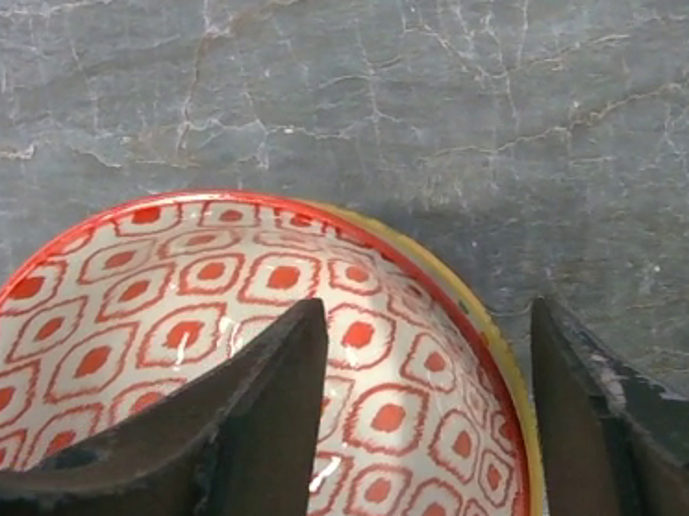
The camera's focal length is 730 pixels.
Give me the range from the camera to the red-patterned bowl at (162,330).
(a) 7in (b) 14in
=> a
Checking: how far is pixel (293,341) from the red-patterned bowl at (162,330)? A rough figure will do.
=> 3in
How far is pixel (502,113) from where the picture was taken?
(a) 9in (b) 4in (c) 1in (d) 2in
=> a
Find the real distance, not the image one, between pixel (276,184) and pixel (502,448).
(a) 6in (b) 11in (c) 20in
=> a
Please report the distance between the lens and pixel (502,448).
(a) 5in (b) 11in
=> a
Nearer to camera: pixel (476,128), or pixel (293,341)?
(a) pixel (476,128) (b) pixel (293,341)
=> b
